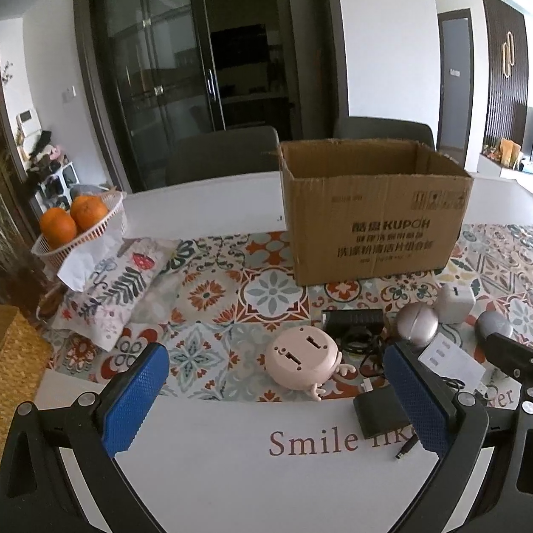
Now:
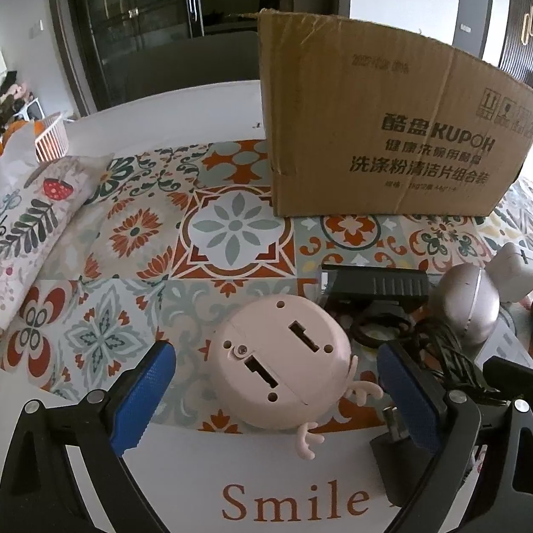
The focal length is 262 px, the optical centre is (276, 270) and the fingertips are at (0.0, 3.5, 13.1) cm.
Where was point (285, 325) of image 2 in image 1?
[304, 338]
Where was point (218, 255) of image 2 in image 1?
[264, 309]
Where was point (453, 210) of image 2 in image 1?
[414, 268]
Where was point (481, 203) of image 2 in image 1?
[434, 260]
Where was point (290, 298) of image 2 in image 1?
[306, 326]
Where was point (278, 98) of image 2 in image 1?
[295, 225]
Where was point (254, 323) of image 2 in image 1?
[288, 338]
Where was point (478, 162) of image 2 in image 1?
[421, 236]
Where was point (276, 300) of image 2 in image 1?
[299, 327]
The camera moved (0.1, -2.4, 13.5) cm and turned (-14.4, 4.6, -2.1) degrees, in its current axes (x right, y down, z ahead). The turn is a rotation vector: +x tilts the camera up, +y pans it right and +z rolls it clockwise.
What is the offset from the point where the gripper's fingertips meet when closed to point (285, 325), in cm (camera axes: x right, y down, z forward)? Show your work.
Match in image 1: (304, 338)
Lens distortion: small
Corrected for the turn = (304, 338) rotated by (14.4, -4.6, 2.1) degrees = (281, 271)
Parallax in y = 271 - 325 = -54 px
Pixels from centre = 271 - 270 = 1 px
Depth = (focal length * move down - pixels from centre * move ahead) / parallax = (262 * (-2.4) - 1 * 13.5) / (-54) = (-628.8 - 13.5) / (-54) = -642.3 / (-54) = 11.9 cm
Right of the camera = (x - centre x) * depth / focal length = (285 - 276) * 11.9 / 262 = 0.4 cm
Down from the camera = (y - centre y) * depth / focal length = (325 - 270) * 11.9 / 262 = 2.5 cm
Offset = (right, down, depth) - fingertips = (0.4, 2.5, 11.9) - (0.0, 3.5, 13.1) = (0.4, -1.0, -1.2) cm
Between the fingers? maybe
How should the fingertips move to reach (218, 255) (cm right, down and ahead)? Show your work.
Match in image 1: (264, 309)
Lens distortion: small
Corrected for the turn = (264, 309) rotated by (14.4, -4.6, 2.1) degrees = (243, 242)
Parallax in x = 243 - 218 = 25 px
Pixels from centre = 243 - 276 = -33 px
Depth = (focal length * move right - pixels from centre * move ahead) / parallax = (262 * 0.1 - (-33) * 13.5) / 25 = (26.2 - (-445.5)) / 25 = 471.7 / 25 = 18.9 cm
Right of the camera = (x - centre x) * depth / focal length = (218 - 276) * 18.9 / 262 = -4.2 cm
Down from the camera = (y - centre y) * depth / focal length = (255 - 270) * 18.9 / 262 = -1.1 cm
Offset = (right, down, depth) - fingertips = (-4.2, -1.1, 18.9) - (0.0, 3.5, 13.1) = (-4.2, -4.6, 5.8) cm
Between the fingers? no
